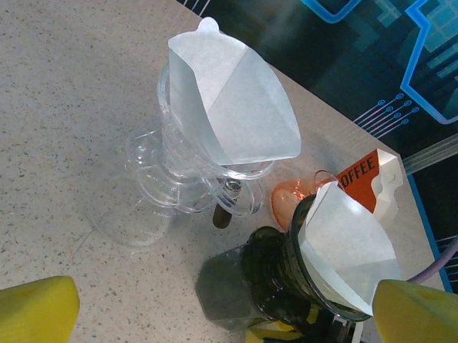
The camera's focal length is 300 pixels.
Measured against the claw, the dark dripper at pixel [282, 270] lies right.
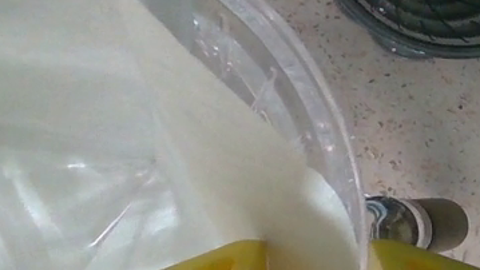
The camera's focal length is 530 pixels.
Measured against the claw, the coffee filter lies left.
